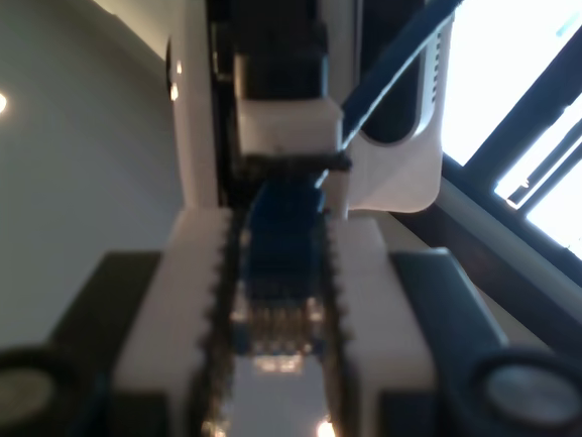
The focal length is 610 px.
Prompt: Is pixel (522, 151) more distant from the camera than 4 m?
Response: No.

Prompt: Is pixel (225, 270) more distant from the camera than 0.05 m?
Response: Yes.

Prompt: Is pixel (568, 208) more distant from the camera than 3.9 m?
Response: No.

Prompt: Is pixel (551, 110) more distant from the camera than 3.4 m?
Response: No.

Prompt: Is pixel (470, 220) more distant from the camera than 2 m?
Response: Yes.

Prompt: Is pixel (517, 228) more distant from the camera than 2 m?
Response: Yes.

